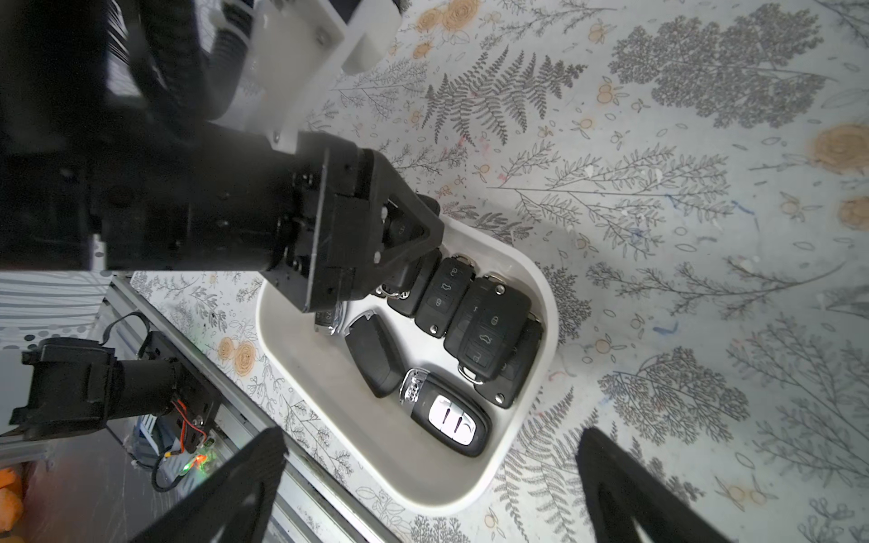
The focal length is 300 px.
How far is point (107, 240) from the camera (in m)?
0.094
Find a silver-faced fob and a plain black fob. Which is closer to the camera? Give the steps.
Silver-faced fob: pixel (446, 416), depth ≈ 23.5 cm
Plain black fob: pixel (376, 357), depth ≈ 27.0 cm
Compare the depths: 23.5 < 27.0
Closer to the camera: silver-faced fob
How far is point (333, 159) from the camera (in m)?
0.113
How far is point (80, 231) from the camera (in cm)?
8.9
